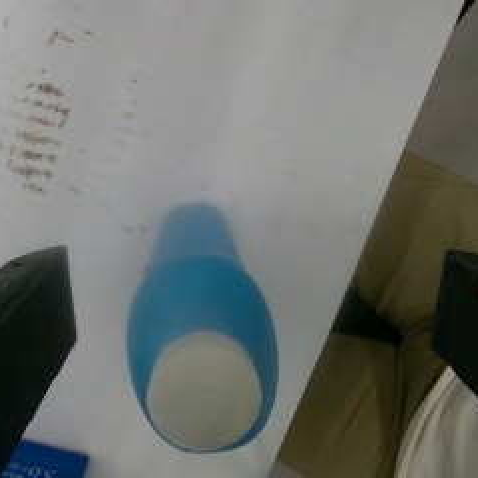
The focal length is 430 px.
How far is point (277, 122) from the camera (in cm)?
29.2
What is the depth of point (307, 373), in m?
0.324
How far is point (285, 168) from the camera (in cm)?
29.8
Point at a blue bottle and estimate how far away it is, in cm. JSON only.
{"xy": [202, 339], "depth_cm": 12.3}
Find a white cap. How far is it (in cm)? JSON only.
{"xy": [204, 391], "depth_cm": 11.7}
